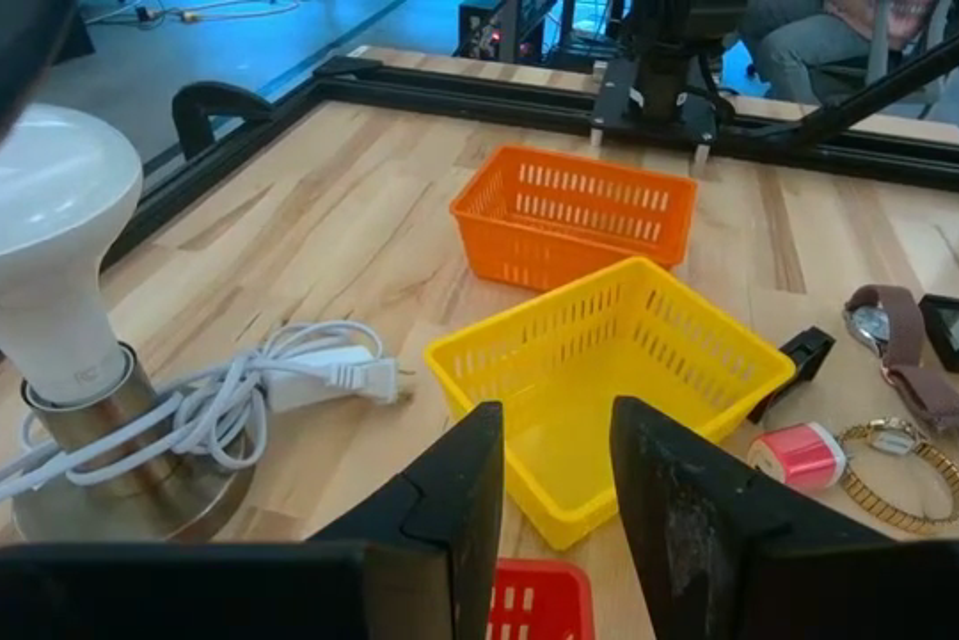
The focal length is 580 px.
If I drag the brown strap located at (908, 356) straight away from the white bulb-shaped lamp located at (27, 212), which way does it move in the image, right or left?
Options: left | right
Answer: right
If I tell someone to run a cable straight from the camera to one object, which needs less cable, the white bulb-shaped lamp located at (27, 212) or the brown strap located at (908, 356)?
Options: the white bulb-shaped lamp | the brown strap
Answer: the white bulb-shaped lamp
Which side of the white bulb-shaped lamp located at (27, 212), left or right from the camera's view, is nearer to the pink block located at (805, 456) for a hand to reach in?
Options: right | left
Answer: right
